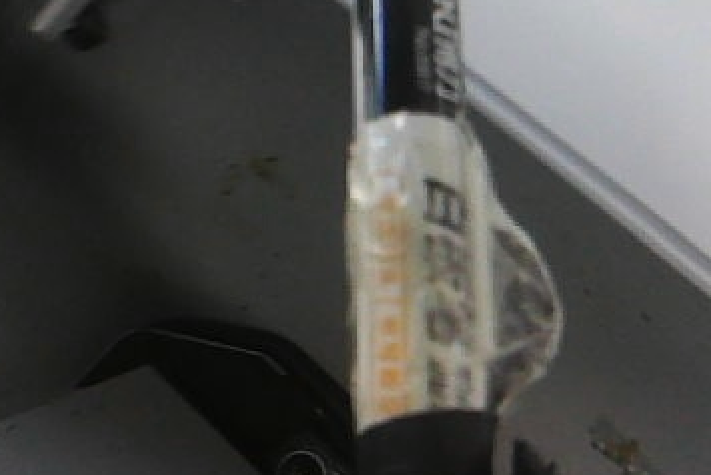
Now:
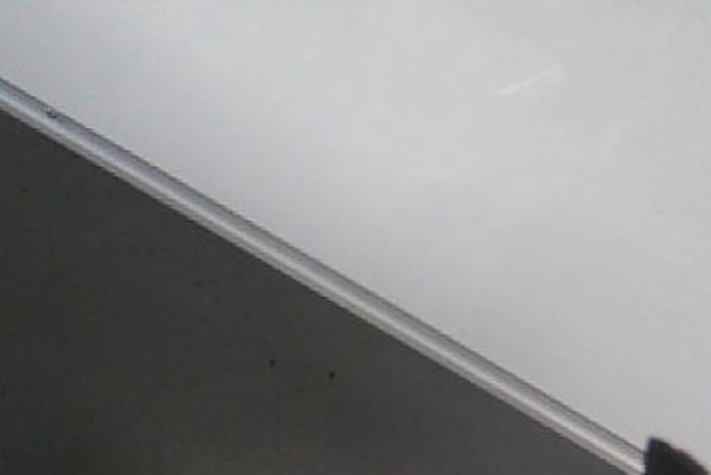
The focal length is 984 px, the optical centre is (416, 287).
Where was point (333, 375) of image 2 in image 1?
[650, 319]
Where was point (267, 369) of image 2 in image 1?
[583, 300]
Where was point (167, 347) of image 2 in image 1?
hidden
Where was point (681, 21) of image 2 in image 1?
out of view
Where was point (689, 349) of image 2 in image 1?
out of view
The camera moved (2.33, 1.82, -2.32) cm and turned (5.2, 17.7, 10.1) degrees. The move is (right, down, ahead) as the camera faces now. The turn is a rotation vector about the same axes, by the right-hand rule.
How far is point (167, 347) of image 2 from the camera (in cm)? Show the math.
Match in image 1: hidden, so can't triangulate
Estimated depth ≈ 111.0 cm
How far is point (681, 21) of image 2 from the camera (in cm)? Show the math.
Match in image 1: out of view, so can't triangulate
Estimated depth ≈ 32.2 cm
